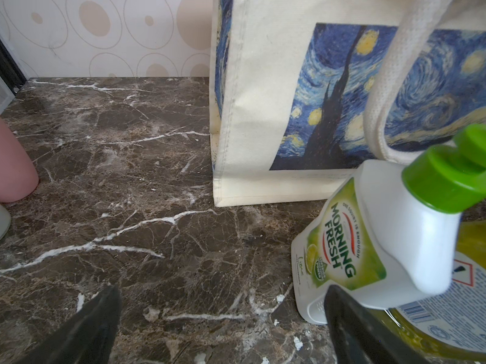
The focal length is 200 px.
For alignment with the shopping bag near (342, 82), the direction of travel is right.
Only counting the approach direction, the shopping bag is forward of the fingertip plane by five inches.
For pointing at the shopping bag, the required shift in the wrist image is up.
